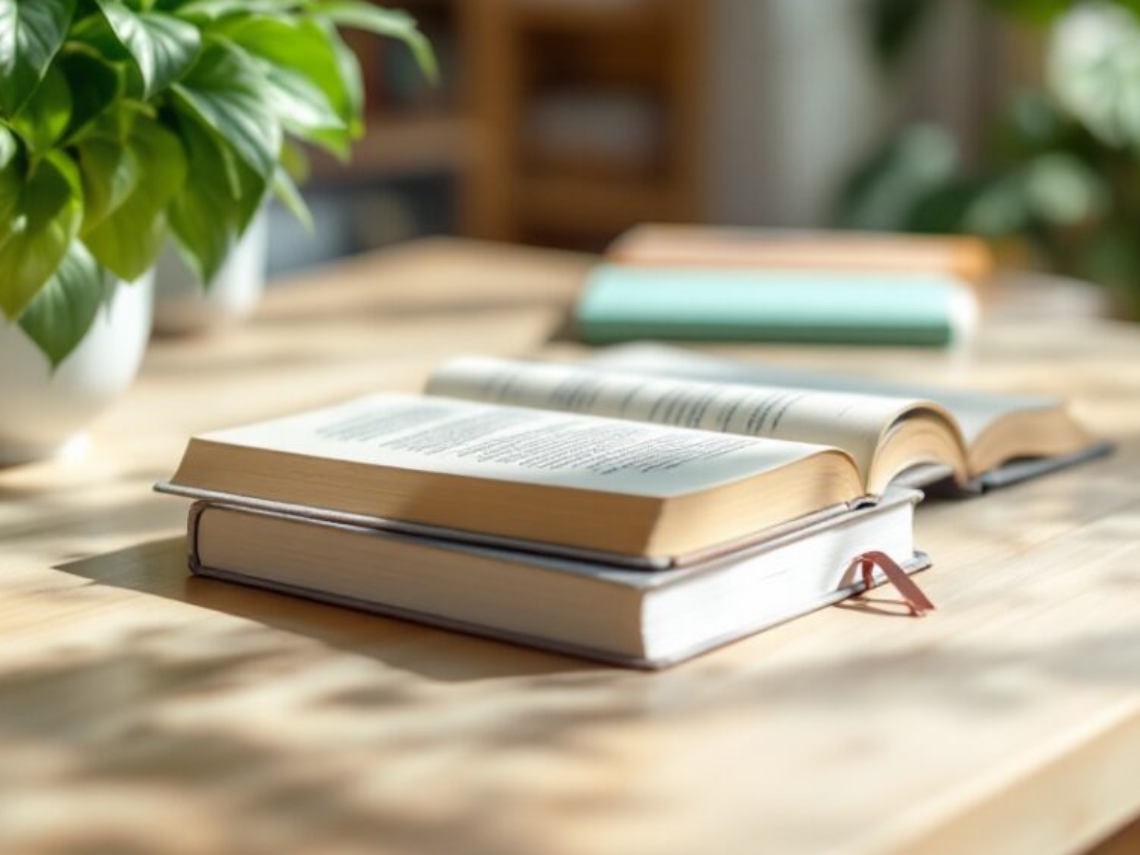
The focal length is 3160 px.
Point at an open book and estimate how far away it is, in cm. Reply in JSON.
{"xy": [606, 456], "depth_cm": 104.0}
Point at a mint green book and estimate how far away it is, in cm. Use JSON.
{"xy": [770, 305], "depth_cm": 146.4}
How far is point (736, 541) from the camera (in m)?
0.992
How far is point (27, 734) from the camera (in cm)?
92.3
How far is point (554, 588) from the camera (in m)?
0.983
